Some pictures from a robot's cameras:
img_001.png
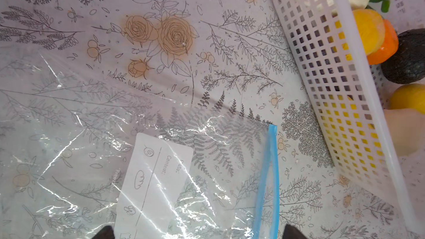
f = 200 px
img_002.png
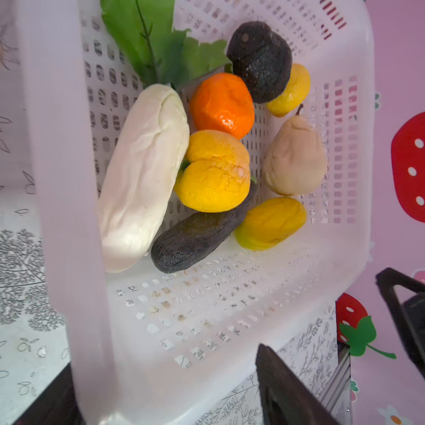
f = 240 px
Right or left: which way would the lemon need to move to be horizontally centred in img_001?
left
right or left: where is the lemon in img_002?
right
